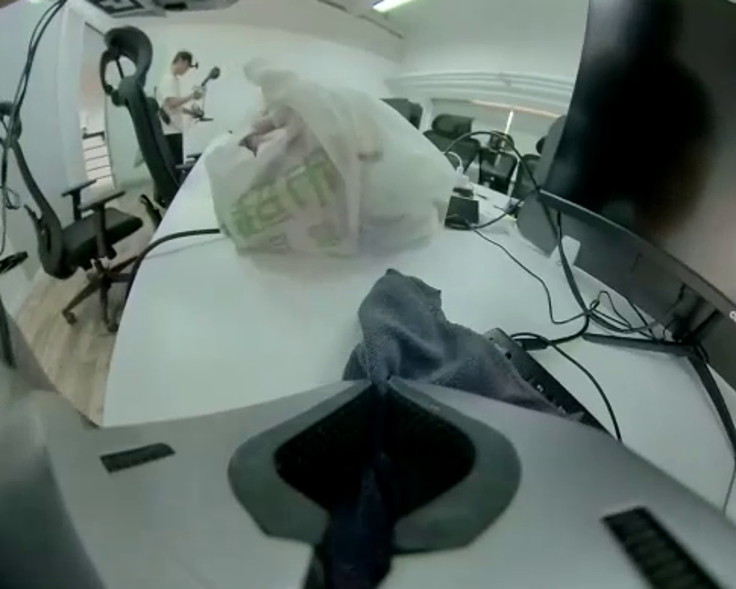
> Length of the straight line joining the white desk near (226, 314) and the black keyboard near (551, 386)?
(A) 448 mm (B) 130 mm (C) 241 mm
(C)
> Depth of the crumpled translucent plastic bag near (331, 178) minus depth of the black keyboard near (551, 386)?
(A) 71 mm (B) 36 mm
(A)
> Tell me which of the spot at pixel (419, 73) and the white desk near (226, 314) sits nearer to the lens.
(A) the white desk near (226, 314) (B) the spot at pixel (419, 73)
(A)
> How far from the camera would you say the spot at pixel (296, 298) is?
(A) 595 mm (B) 199 mm (C) 344 mm
(B)
> The spot at pixel (281, 375) and the spot at pixel (484, 415): which of them is farther from the lens?
(A) the spot at pixel (484, 415) (B) the spot at pixel (281, 375)
(B)
